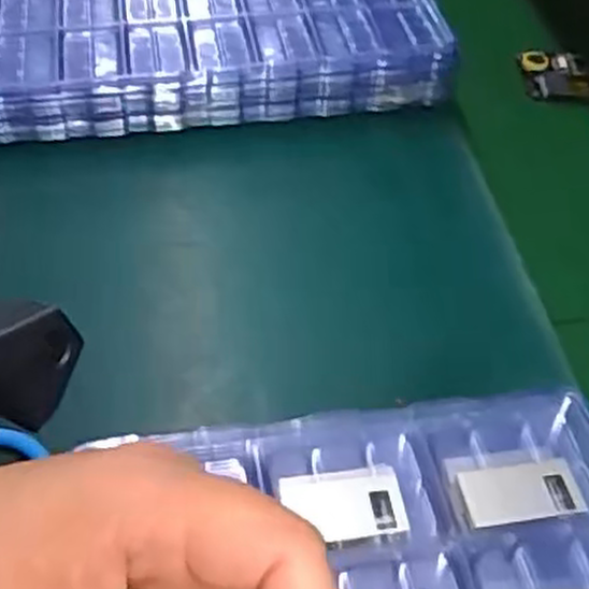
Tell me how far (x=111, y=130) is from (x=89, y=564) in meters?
0.455

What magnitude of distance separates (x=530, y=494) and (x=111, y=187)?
0.347 m

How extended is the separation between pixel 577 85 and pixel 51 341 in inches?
22.15

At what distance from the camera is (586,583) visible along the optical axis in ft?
0.987

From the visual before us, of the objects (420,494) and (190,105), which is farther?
(190,105)

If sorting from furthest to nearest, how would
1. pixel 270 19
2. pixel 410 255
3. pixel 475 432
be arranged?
pixel 270 19 > pixel 410 255 > pixel 475 432

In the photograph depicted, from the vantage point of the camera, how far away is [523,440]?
0.337m

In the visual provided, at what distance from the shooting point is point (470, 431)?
335mm

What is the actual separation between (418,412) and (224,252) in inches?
9.81

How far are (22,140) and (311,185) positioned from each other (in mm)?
207

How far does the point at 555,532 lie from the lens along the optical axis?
30.9 cm

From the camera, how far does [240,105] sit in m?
0.594

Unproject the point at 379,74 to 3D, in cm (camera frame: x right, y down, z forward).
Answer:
(6.2, -16.1, 59.4)

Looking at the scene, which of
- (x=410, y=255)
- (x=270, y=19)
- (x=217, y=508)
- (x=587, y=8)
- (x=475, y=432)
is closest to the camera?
(x=217, y=508)

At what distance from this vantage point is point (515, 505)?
0.311 m

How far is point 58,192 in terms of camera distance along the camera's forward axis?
54.3 centimetres

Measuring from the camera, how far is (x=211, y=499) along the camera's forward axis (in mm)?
180

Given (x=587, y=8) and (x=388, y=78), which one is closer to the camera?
(x=388, y=78)

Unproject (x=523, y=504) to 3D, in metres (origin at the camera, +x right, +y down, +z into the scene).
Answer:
(0.083, 0.076, 0.311)

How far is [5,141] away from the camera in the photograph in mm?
570

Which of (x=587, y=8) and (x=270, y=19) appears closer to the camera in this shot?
(x=270, y=19)

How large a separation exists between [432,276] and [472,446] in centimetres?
22.5

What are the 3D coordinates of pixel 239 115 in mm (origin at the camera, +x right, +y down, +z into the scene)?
(-41, -133, 601)
